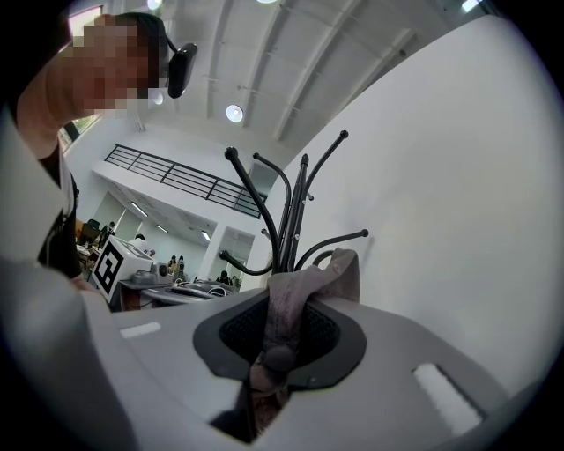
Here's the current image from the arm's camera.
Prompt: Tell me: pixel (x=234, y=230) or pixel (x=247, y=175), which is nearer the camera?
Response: pixel (x=247, y=175)

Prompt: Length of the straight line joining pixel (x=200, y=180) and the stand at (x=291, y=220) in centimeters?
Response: 407cm

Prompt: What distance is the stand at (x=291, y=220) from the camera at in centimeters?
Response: 29cm

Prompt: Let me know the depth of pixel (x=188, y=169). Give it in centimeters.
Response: 327cm

